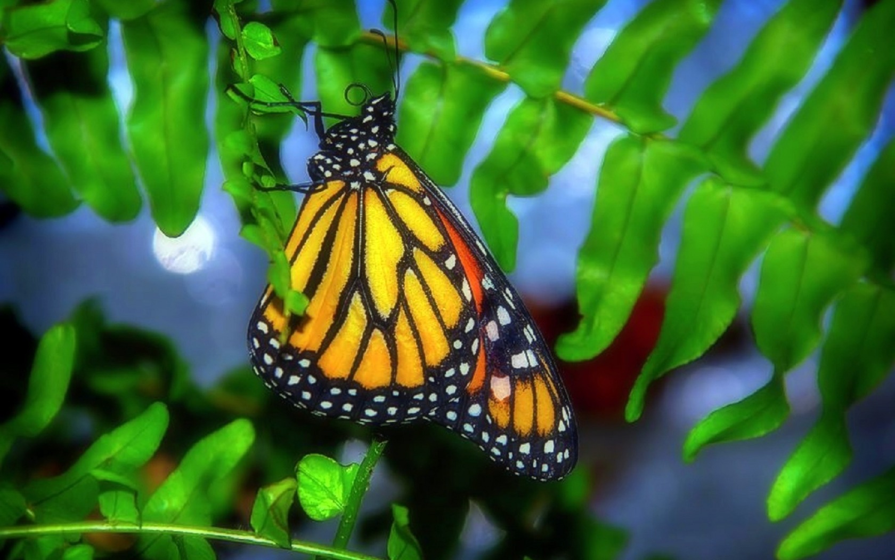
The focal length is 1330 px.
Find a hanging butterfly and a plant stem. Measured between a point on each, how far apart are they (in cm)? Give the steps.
Hanging butterfly: pixel (406, 308), depth ≈ 18.1 cm
Plant stem: pixel (357, 494), depth ≈ 16.4 cm
Difference in the image plane ≈ 2.3 cm
Depth difference = 18.1 - 16.4 = 1.7 cm
Total distance = sqrt(difference in the image plane^2 + depth difference^2) = sqrt(2.3^2 + 1.7^2) = 2.9 cm
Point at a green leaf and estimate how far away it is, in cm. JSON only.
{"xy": [709, 274], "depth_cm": 19.0}
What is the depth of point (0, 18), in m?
0.164
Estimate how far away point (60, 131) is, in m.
0.183
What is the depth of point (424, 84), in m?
0.185
